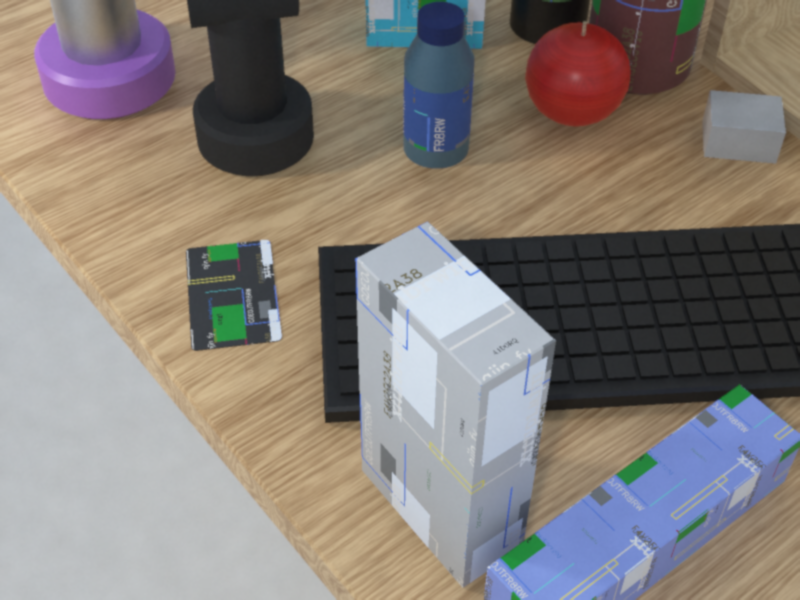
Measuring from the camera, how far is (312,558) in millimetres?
639

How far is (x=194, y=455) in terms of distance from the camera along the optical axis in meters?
1.722

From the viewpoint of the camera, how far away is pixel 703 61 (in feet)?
2.961

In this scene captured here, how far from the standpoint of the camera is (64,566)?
160.2cm

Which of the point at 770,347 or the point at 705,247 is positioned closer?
the point at 770,347

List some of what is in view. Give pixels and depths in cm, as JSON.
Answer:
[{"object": "bottle", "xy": [438, 88], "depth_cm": 77.4}, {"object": "keyboard", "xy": [619, 313], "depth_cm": 71.5}]

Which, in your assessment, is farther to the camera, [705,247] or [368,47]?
[368,47]

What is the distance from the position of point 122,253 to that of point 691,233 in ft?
1.191

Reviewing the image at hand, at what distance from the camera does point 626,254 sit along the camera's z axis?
0.748 metres

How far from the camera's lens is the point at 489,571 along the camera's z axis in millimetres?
574

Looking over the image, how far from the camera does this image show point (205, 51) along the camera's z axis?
2.993ft

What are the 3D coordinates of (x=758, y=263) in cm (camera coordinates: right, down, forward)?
(22.2, -2.3, 74.3)

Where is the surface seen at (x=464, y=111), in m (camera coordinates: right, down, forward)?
(0.043, -0.125, 0.798)

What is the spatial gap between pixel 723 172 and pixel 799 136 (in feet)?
0.228

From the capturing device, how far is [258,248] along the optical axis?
30.39 inches

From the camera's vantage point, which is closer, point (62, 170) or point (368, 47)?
point (62, 170)

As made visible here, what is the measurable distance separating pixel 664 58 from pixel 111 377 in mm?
1184

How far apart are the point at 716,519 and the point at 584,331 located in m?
0.144
